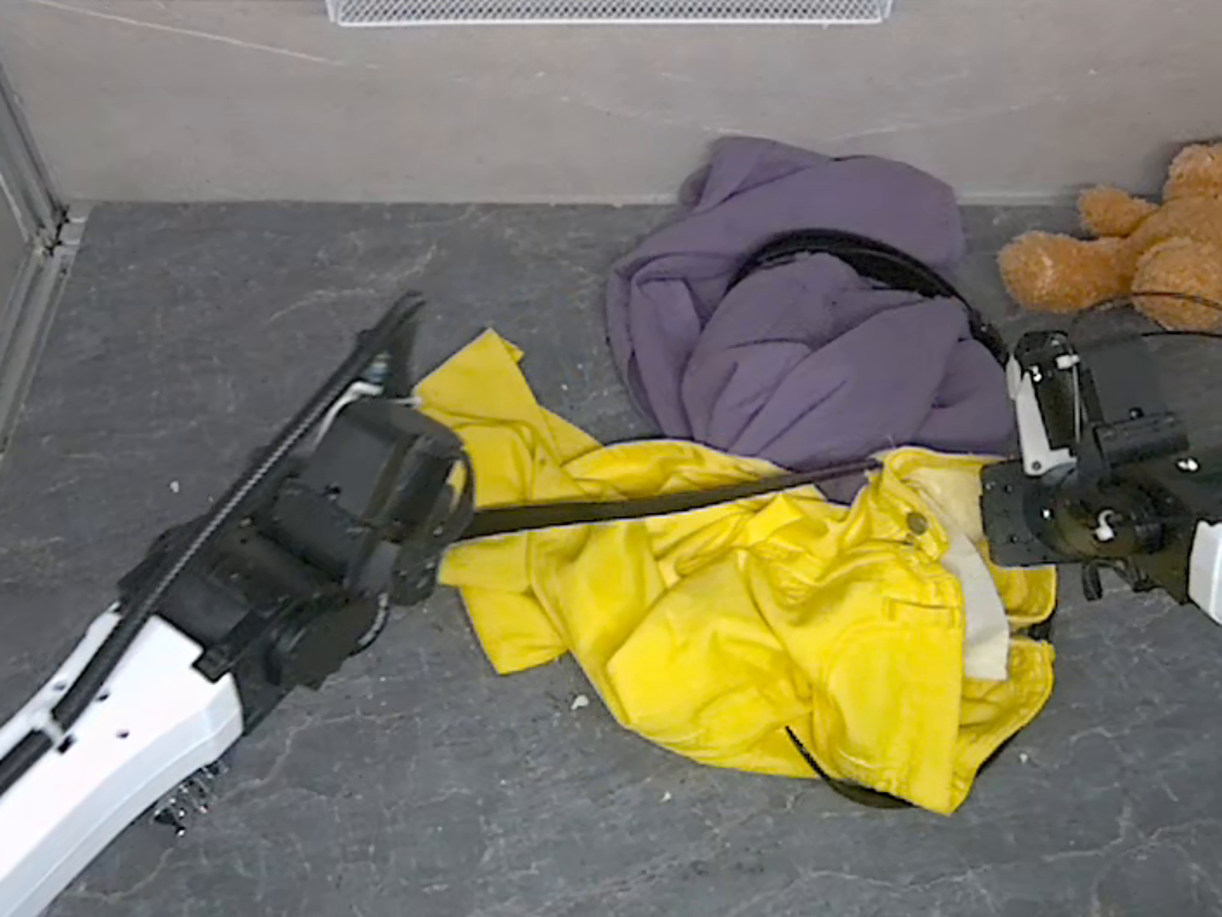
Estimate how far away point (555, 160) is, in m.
1.221
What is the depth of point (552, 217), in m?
1.229
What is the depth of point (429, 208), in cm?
124.4
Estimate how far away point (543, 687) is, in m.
0.924
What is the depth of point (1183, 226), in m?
1.107
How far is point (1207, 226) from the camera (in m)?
1.100
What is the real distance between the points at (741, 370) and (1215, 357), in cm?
46.2
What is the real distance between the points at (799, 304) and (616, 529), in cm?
28.0
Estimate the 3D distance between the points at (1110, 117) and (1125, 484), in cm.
65.2
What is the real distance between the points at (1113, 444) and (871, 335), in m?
0.355
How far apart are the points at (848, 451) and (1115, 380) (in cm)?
29.5
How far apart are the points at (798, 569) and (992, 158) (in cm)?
51.4
